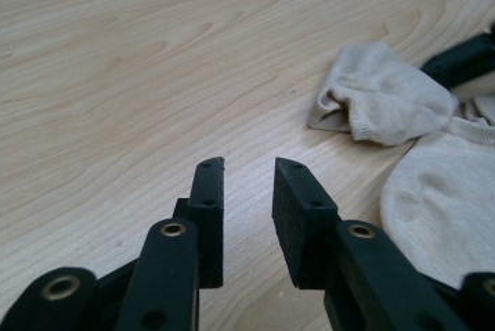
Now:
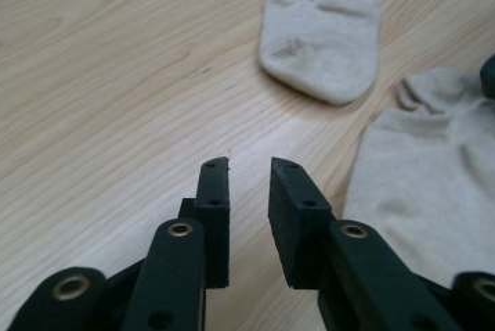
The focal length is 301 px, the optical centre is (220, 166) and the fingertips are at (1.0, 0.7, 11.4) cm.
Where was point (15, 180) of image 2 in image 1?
[143, 168]
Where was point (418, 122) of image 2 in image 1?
[476, 130]
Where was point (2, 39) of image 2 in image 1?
[120, 56]
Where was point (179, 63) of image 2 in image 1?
[268, 83]
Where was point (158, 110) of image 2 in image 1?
[254, 121]
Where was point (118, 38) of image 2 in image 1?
[215, 60]
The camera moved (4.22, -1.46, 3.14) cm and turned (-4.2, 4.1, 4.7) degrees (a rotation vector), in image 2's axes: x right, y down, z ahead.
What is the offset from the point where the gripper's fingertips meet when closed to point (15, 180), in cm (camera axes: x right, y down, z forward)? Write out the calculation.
In image 1: (143, 168)
Lens distortion: small
Corrected for the turn = (143, 168) rotated by (4.2, -4.1, -4.7) degrees = (119, 153)
Shift in x = 119 − 15 = 104 px
Pixels from centre = 119 − 220 = -101 px
Depth = (focal length × move right − pixels from centre × move ahead) / shift = (301 × 4.22 − (-101) × 3.14) / 104 = (1270.22 − (-317.14)) / 104 = 1587.36 / 104 = 15.3 cm
Right of the camera = (x − centre x) × depth / focal length = (15 − 220) × 15.3 / 301 = -10.4 cm
Down from the camera = (y − centre y) × depth / focal length = (180 − 166) × 15.3 / 301 = 0.7 cm
From the fingertips = (right, down, depth) − fingertips = (-10.4, 0.7, 15.3) − (1.0, 0.7, 11.4) = (-11.4, 0.0, 3.9) cm
Would the fingertips close on that exact spot? no
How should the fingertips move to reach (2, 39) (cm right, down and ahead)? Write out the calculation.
In image 1: (120, 56)
Lens distortion: small
Corrected for the turn = (120, 56) rotated by (4.2, -4.1, -4.7) degrees = (82, 37)
Shift in x = 82 − 2 = 80 px
Pixels from centre = 82 − 220 = -138 px
Depth = (focal length × move right − pixels from centre × move ahead) / shift = (301 × 4.22 − (-138) × 3.14) / 80 = (1270.22 − (-433.32)) / 80 = 1703.54 / 80 = 21.3 cm
Right of the camera ≈ -15.6 cm
Down from the camera ≈ -9.0 cm
From the fingertips = (right, down, depth) − fingertips = (-15.6, -9.0, 21.3) − (1.0, 0.7, 11.4) = (-16.6, -9.7, 9.9) cm
Would the fingertips close on that exact spot? no
